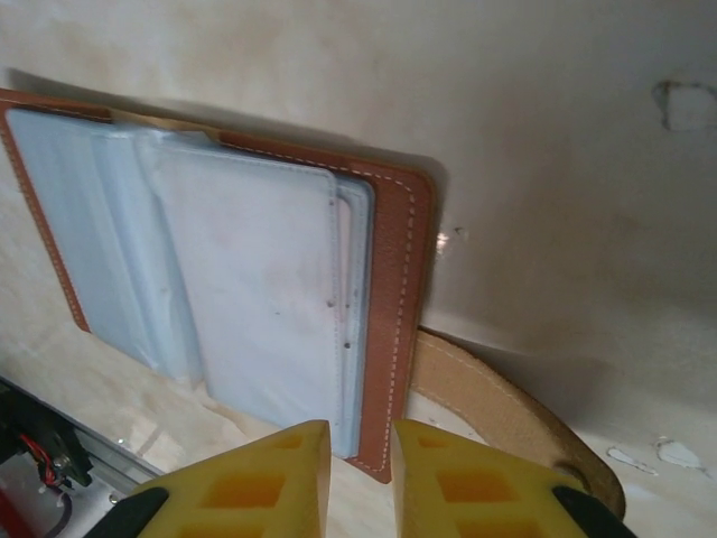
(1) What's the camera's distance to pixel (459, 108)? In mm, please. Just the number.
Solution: 83
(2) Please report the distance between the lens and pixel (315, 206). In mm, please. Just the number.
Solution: 101
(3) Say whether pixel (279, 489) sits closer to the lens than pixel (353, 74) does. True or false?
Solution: True
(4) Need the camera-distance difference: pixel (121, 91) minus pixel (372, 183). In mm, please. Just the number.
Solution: 31
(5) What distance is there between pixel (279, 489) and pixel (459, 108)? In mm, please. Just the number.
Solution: 73
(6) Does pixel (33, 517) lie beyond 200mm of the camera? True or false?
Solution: True
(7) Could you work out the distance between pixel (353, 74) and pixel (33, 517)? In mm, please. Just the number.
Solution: 489
